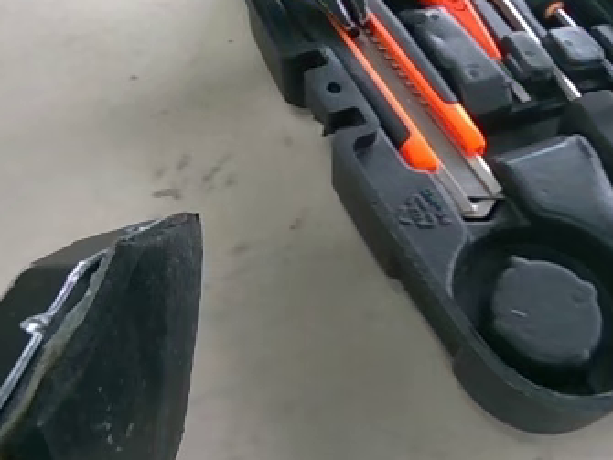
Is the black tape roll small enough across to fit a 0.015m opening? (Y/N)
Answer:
N
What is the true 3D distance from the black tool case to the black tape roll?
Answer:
0.046m
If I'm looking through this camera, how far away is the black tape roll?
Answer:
0.207m
